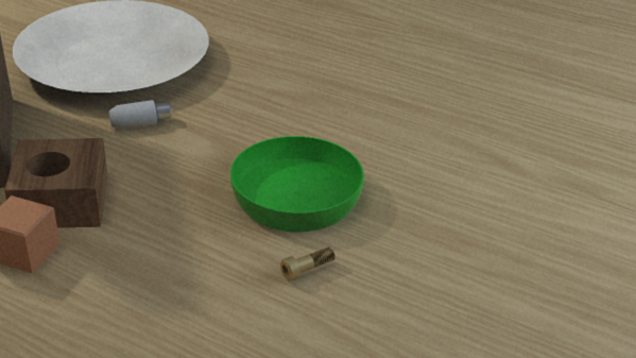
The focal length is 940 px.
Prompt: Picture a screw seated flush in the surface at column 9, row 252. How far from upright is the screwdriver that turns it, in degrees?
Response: 90 degrees

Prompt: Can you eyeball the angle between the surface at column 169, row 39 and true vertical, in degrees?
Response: 65 degrees

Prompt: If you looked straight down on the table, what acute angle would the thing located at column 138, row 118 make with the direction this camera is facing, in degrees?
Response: 69 degrees

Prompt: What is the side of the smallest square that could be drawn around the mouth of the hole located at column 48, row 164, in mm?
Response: 31 mm

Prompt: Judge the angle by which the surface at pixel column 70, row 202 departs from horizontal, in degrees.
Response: 90 degrees

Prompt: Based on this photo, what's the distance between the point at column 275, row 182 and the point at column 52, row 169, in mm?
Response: 164 mm

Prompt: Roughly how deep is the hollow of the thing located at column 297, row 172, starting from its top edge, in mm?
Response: 18 mm

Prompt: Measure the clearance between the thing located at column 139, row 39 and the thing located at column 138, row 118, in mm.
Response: 14 mm

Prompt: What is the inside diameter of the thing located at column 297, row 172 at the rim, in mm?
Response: 94 mm

